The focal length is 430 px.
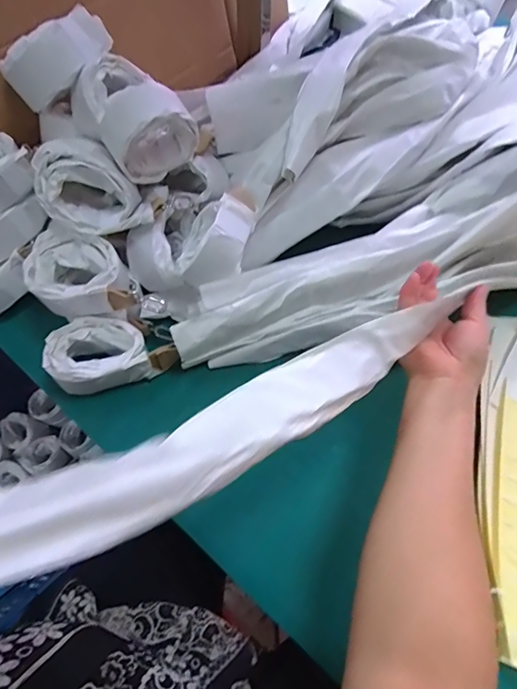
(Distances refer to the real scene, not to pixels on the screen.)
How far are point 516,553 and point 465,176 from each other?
44.2 cm

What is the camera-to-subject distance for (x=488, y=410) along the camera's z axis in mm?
470

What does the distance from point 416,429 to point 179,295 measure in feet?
1.070

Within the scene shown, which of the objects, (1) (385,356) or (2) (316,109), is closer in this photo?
(1) (385,356)

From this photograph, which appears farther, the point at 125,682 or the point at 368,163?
the point at 368,163

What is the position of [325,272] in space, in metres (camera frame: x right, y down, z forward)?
(0.073, -0.079, 0.464)

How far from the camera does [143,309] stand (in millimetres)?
521

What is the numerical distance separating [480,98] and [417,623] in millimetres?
661

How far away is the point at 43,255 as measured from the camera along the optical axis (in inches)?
18.85

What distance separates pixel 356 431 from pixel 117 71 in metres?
0.481

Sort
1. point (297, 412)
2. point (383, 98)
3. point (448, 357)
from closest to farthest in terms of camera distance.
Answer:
point (297, 412) → point (448, 357) → point (383, 98)

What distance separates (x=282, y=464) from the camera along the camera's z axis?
45.5cm

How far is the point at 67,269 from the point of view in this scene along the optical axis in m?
0.512

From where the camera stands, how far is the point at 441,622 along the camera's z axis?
9.91 inches

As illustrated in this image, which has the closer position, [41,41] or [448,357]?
[448,357]

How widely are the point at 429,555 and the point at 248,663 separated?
30.0cm

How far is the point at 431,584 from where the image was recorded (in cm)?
26.7

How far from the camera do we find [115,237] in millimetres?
516

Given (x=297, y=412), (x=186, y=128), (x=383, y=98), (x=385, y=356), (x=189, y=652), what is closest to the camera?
(x=297, y=412)

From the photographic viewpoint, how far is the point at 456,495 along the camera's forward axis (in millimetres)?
300

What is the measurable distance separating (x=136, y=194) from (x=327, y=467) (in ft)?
1.217

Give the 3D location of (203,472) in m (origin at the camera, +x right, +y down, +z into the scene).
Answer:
(-0.025, 0.058, 0.193)

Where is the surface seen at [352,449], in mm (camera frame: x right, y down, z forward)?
(100, 113, 457)
